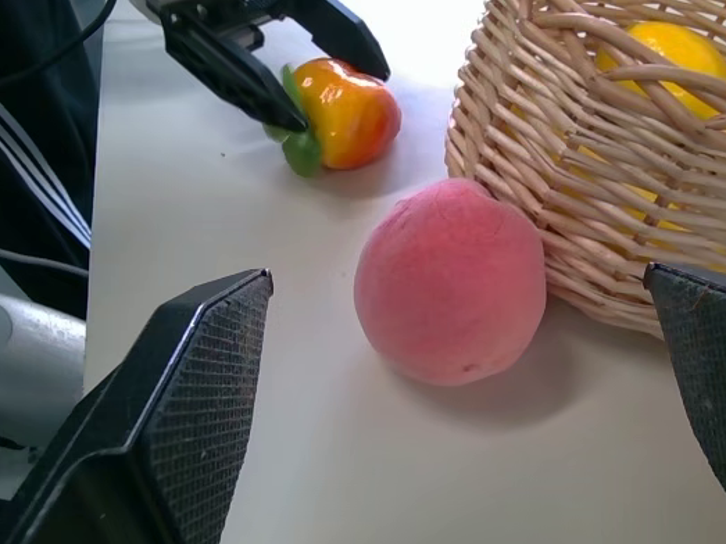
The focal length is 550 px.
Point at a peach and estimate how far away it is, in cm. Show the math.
Pixel: (451, 276)
Opposite edges: (397, 368), (506, 205)
Size in pixels = √((506 − 397)² + (368 − 205)²) = 196 px
Physical size ≈ 6.8 cm
Distance from the camera = focal length × physical size ÷ size in pixels = 550 × 6.8 ÷ 196 = 19.1 cm
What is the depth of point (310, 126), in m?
0.267
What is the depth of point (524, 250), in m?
0.183
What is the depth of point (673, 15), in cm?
30.1
